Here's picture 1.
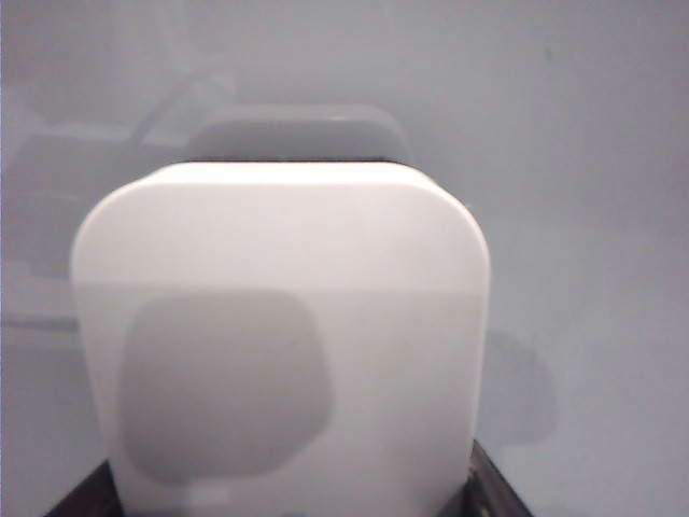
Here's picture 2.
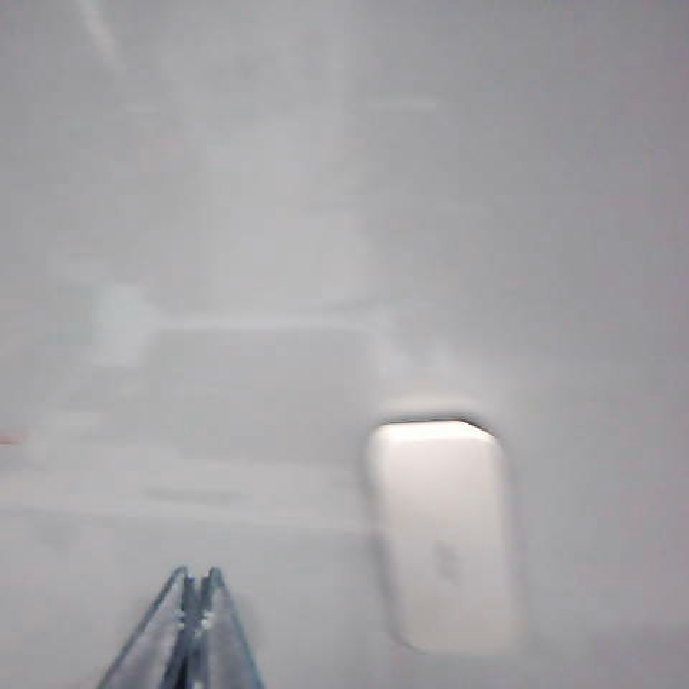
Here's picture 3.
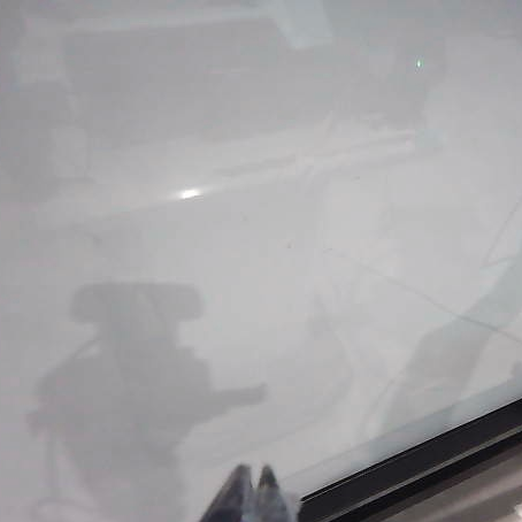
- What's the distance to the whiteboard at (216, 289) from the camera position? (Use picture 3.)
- Around 0.348 m.
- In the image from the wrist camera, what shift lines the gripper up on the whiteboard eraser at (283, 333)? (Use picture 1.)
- You'd go 0.001 m to the left and 0.035 m up.
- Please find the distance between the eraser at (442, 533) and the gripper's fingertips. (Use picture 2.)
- Something like 0.269 m.
